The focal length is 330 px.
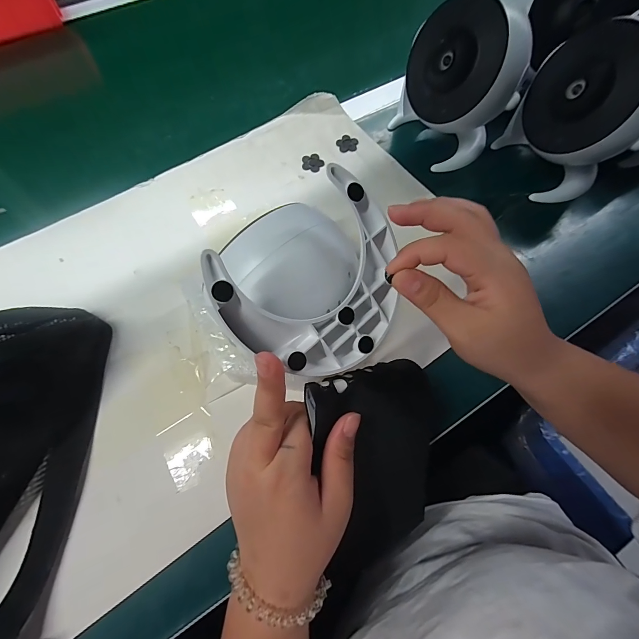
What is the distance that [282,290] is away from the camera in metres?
0.203

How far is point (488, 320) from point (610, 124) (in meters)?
0.264

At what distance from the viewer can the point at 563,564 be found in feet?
0.689

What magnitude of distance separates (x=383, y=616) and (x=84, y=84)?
901 mm

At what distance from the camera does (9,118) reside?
604 mm

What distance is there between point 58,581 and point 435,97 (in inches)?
20.44

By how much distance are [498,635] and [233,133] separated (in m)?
0.512

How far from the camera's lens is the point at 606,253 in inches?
13.36

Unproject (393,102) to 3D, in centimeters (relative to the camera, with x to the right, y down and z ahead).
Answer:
(9.6, -28.3, 43.2)

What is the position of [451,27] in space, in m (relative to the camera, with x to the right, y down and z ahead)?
(0.126, -0.280, 0.317)

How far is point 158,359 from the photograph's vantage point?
29.2 cm

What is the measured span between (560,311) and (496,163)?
0.655 ft

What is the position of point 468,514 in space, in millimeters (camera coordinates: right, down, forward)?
(155, 203, 344)

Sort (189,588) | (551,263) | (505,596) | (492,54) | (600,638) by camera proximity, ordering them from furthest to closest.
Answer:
1. (551,263)
2. (492,54)
3. (189,588)
4. (505,596)
5. (600,638)

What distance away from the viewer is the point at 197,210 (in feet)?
1.188

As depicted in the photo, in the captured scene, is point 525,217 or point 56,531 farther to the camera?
point 525,217

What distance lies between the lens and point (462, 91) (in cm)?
32.3

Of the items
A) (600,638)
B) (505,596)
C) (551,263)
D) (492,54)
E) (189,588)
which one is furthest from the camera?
(551,263)

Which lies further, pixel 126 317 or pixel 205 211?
pixel 205 211

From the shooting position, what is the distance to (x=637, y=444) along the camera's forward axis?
220 mm

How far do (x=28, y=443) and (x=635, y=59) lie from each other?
0.577 m

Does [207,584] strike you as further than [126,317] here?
No

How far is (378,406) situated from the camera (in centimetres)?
23.7
